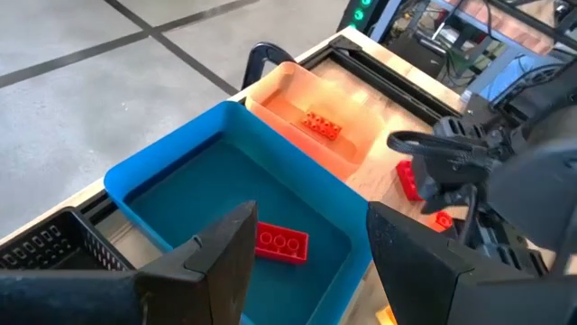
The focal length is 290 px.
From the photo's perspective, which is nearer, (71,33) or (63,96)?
(63,96)

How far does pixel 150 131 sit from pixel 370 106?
1285 mm

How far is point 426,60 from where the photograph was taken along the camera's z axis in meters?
2.19

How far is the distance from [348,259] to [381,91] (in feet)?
1.29

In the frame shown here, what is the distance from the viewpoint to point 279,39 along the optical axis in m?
2.42

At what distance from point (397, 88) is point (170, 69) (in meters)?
1.63

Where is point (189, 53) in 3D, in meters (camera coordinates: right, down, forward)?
(-0.687, -0.761, 1.984)

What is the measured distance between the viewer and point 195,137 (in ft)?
1.21

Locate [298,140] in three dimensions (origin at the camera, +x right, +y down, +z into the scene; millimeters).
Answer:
(11, -34, 395)

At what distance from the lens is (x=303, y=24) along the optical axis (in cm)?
265.7

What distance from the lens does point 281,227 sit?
33.7 centimetres

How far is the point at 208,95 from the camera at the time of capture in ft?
5.90

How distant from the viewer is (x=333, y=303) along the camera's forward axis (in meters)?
0.31

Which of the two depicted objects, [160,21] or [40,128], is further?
[160,21]

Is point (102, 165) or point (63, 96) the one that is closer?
point (102, 165)

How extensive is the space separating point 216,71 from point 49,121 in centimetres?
97.2

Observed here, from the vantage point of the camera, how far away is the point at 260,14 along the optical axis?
8.414ft
